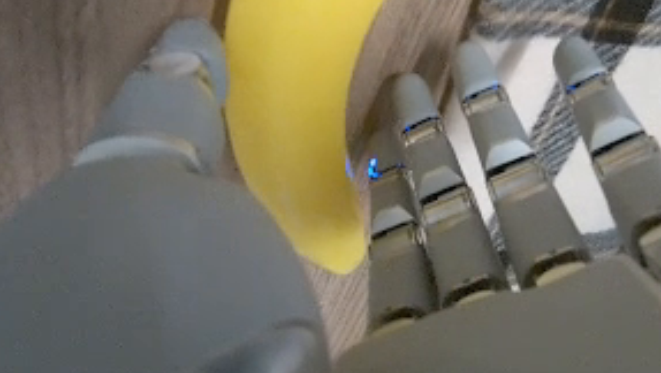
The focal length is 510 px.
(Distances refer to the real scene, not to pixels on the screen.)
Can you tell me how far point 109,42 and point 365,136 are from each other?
0.298 ft

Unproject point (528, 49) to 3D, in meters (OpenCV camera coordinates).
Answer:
(0.082, -0.052, 0.200)

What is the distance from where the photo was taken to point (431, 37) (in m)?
0.18

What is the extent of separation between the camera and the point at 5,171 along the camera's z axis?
6.35 inches

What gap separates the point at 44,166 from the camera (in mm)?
165

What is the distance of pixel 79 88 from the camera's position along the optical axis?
0.15m

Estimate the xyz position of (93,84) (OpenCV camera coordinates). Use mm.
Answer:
(-64, -26, 152)

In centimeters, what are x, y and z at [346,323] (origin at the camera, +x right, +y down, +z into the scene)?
(1.1, 6.9, 28.8)

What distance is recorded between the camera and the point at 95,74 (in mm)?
151

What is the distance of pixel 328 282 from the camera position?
257 millimetres

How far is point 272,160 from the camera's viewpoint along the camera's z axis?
0.475 feet

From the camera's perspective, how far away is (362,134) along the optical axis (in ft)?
0.65

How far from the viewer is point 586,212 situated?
308 mm
